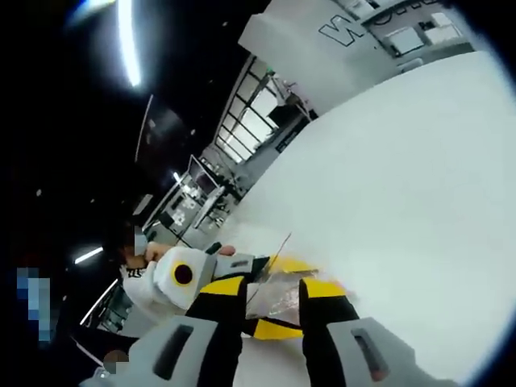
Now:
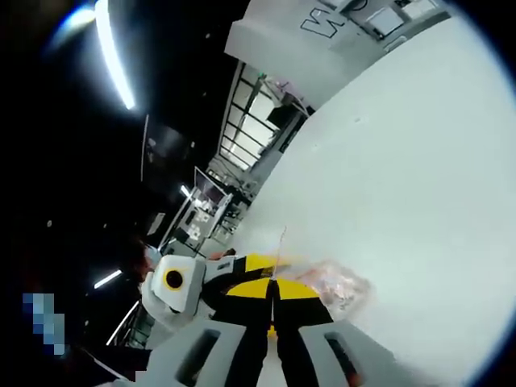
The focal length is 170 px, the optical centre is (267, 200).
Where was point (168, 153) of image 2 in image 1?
[164, 136]
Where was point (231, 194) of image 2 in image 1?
[224, 187]
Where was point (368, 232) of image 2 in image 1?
[358, 244]
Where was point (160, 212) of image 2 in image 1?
[148, 193]
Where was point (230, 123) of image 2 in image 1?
[231, 114]
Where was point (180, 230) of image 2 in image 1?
[165, 214]
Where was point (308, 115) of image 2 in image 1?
[310, 119]
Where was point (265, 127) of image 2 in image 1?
[265, 124]
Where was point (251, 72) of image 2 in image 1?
[260, 66]
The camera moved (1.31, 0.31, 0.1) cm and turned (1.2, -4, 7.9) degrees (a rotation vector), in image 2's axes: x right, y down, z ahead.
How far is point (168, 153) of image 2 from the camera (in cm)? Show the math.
Match in image 1: (164, 136)
Lens distortion: too large to triangulate
Depth ≈ 79.0 cm
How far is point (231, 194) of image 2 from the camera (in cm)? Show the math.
Match in image 1: (224, 187)
Lens distortion: small
Corrected for the turn = (224, 187) rotated by (-1.2, 4, -7.9) degrees = (235, 196)
Shift in x = 235 − 231 = 4 px, too small to triangulate
Depth ≈ 87.5 cm
